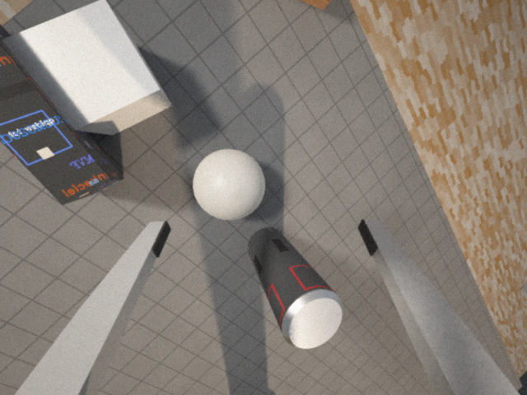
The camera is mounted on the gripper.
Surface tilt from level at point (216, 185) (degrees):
26
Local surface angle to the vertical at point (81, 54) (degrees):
90
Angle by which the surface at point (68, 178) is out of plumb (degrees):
75
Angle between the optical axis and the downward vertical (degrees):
21
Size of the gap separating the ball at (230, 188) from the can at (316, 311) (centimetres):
4
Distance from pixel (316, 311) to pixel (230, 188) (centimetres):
12
